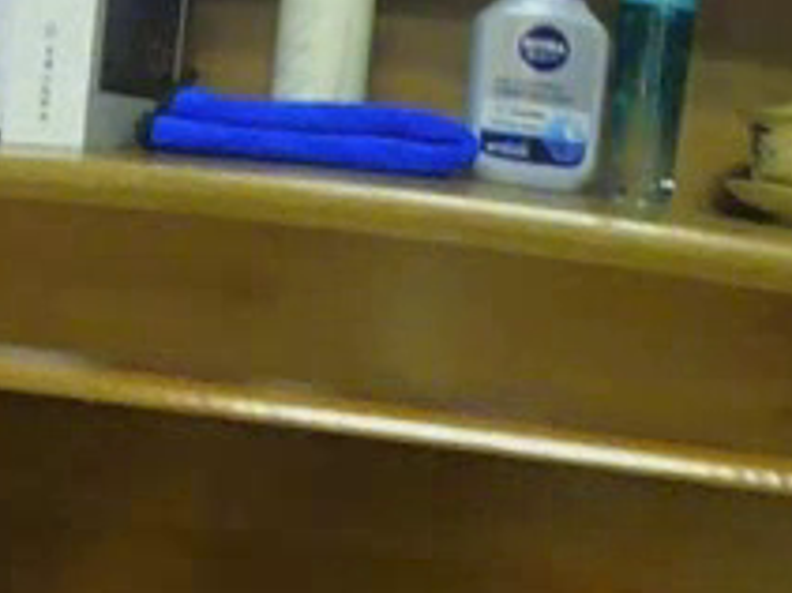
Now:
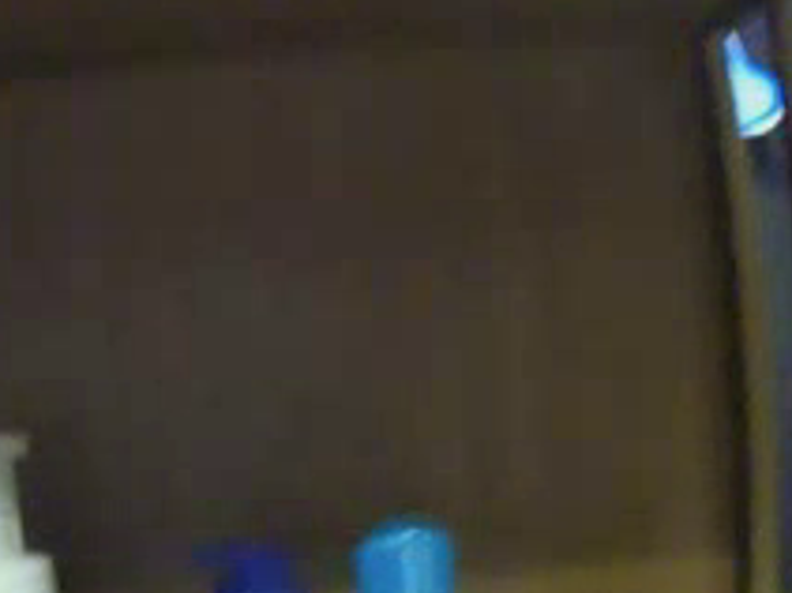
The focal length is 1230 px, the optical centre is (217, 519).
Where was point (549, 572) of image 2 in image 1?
[763, 66]
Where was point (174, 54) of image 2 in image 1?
out of view
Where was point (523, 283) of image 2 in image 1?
out of view
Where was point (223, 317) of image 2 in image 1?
out of view
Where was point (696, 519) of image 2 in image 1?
out of view
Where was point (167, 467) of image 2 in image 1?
out of view
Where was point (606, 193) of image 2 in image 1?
out of view
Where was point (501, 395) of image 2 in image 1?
out of view
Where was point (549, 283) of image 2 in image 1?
out of view
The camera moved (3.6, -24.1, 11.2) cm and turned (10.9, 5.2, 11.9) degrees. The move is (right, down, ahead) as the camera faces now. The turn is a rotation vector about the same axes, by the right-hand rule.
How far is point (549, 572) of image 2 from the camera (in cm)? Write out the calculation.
In image 1: (763, 66)
Lens distortion: too large to triangulate
Estimated depth ≈ 54.1 cm
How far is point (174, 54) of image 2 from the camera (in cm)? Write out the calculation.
In image 1: out of view, so can't triangulate
Estimated depth ≈ 50.6 cm
